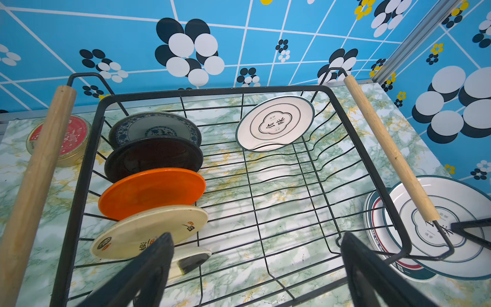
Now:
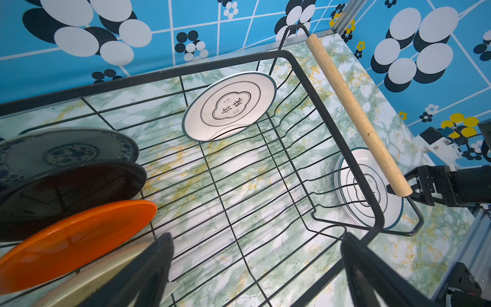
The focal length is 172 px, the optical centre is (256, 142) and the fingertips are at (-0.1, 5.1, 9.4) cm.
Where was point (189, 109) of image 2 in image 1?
[243, 119]
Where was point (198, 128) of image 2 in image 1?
[246, 137]
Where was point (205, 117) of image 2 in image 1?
[253, 129]
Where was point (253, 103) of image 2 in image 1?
[292, 125]
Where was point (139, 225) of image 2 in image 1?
[190, 197]
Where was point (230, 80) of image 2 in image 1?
[278, 100]
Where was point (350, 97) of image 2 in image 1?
[380, 126]
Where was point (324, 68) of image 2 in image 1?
[358, 101]
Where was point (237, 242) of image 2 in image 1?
[261, 244]
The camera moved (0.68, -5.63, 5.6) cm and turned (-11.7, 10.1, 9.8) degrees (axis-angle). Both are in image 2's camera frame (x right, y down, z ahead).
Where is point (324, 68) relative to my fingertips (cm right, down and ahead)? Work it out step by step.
Match in image 1: (358, 101)
Lens distortion: small, but non-square pixels can throw off triangulation
Estimated depth ≈ 26.1 cm
Right of the camera ≈ 10.3 cm
Down from the camera ≈ -10.5 cm
Offset = (right, down, depth) - fingertips = (10.3, -10.5, 26.1) - (-0.1, 5.1, 9.4) = (10.4, -15.6, 16.7) cm
Between the fingers? no
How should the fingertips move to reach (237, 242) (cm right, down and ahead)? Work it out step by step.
Match in image 1: (261, 244)
Lens distortion: small
Corrected for the turn = (261, 244) rotated by (11.7, -10.1, -9.8) degrees = (245, 202)
Parallax in y = 202 - 242 = -40 px
Pixels from centre = 202 - 142 = 60 px
Depth = (focal length · move down - pixels from centre · move ahead) / parallax = (172 · (-5.63) - 60 · 5.6) / (-40) = (-968.36 - 336) / (-40) = -1304.36 / (-40) = 32.6 cm
Right of the camera ≈ -3.5 cm
Down from the camera ≈ 17.8 cm
Offset = (right, down, depth) - fingertips = (-3.5, 17.8, 32.6) - (-0.1, 5.1, 9.4) = (-3.4, 12.7, 23.2) cm
Between the fingers? no
